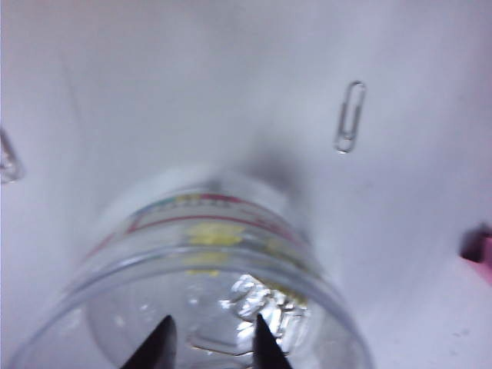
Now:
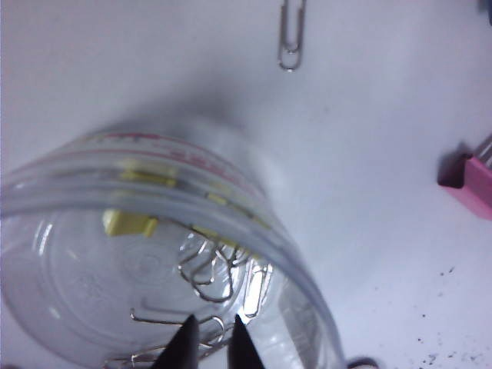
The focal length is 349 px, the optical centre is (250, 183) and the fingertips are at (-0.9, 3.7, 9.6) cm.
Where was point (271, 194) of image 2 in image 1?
[318, 252]
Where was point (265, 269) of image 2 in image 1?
[304, 314]
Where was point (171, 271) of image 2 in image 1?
[224, 308]
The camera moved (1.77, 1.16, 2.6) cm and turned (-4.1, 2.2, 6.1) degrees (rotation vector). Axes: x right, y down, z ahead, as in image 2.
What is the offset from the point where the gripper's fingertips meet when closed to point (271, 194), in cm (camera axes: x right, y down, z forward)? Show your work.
In image 1: (318, 252)
Lens distortion: small
Without the rotation = (318, 252) rotated by (4.1, -2.2, -6.1) degrees = (309, 219)
Parallax in x = 309 - 271 = 38 px
Pixels from centre = 309 - 250 = 59 px
Depth = (focal length * move right - pixels from centre * move ahead) / parallax = (349 * 1.77 - 59 * 2.6) / 38 = (617.73 - 153.4) / 38 = 464.33 / 38 = 12.2 cm
Right of the camera = (x - centre x) * depth / focal length = (271 - 250) * 12.2 / 349 = 0.7 cm
Down from the camera = (y - centre y) * depth / focal length = (194 - 183) * 12.2 / 349 = 0.4 cm
From the fingertips = (right, down, depth) - fingertips = (0.7, 0.4, 12.2) - (-0.9, 3.7, 9.6) = (1.6, -3.3, 2.6) cm
Would closing now pinch that exact spot? no
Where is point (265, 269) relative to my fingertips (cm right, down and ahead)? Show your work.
In image 1: (304, 314)
Lens distortion: small
Without the rotation = (304, 314) rotated by (4.1, -2.2, -6.1) degrees = (301, 280)
Parallax in x = 301 - 265 = 36 px
Pixels from centre = 301 - 250 = 51 px
Depth = (focal length * move right - pixels from centre * move ahead) / parallax = (349 * 1.77 - 51 * 2.6) / 36 = (617.73 - 132.6) / 36 = 485.13 / 36 = 13.5 cm
Right of the camera = (x - centre x) * depth / focal length = (265 - 250) * 13.5 / 349 = 0.6 cm
Down from the camera = (y - centre y) * depth / focal length = (269 - 183) * 13.5 / 349 = 3.3 cm
From the fingertips = (right, down, depth) - fingertips = (0.6, 3.3, 13.5) - (-0.9, 3.7, 9.6) = (1.5, -0.4, 3.9) cm
Would closing now pinch that exact spot? no
